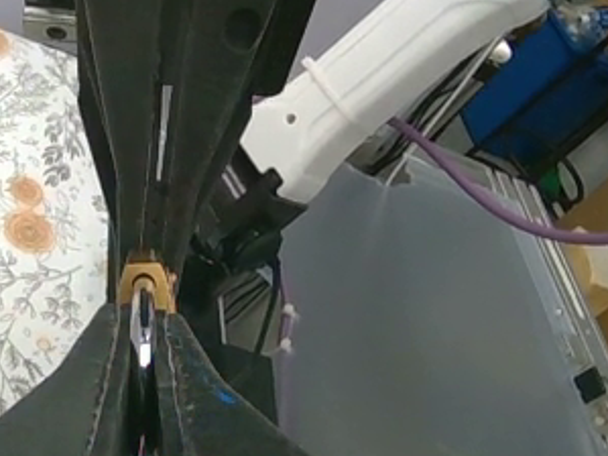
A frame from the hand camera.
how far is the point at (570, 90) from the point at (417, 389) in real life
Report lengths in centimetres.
221.4 cm

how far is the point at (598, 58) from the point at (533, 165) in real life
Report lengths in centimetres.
40.2 cm

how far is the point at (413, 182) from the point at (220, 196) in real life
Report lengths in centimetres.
45.5 cm

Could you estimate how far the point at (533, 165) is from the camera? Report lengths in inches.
112.7 in

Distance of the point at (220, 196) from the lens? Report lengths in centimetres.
52.6 cm

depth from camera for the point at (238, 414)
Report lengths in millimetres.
94 mm

